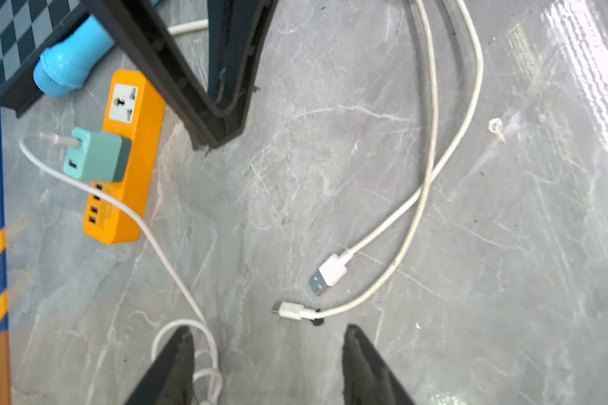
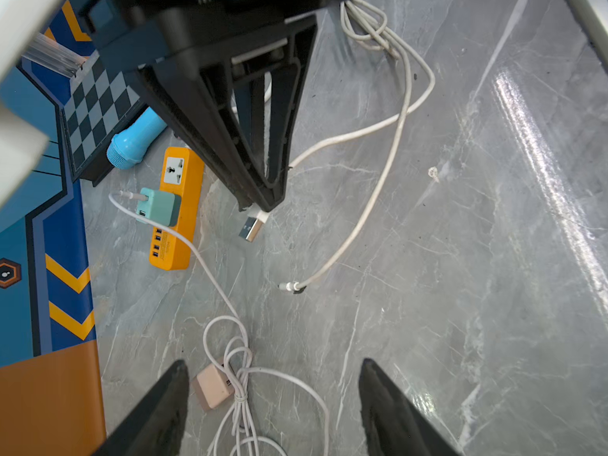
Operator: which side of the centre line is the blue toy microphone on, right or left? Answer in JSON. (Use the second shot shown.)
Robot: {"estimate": "left"}
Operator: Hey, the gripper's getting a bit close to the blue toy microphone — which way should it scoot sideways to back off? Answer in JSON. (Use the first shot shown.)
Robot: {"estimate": "right"}
